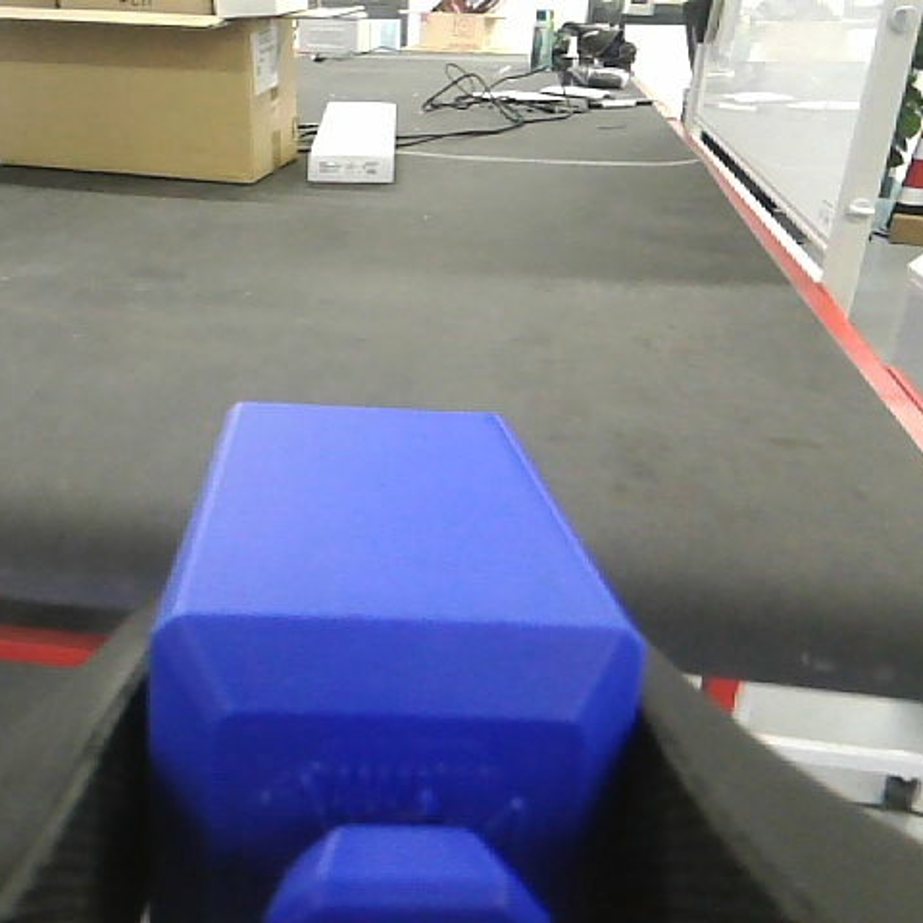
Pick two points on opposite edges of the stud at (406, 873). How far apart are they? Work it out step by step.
True span ≈ 1.9 cm
Opposite edges: (285, 873), (514, 873)
Span in pixels = 514 - 285 = 229 px
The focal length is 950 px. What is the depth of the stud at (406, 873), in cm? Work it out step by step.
Distance from the camera = focal length · true span / span in pixels = 950 · 1.9 / 229 = 7.9 cm
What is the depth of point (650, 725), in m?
0.09
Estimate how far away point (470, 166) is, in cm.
168.4
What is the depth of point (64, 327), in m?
0.93
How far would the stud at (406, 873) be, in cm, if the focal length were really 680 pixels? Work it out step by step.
Distance from the camera = focal length · true span / span in pixels = 680 · 1.9 / 229 = 5.6 cm
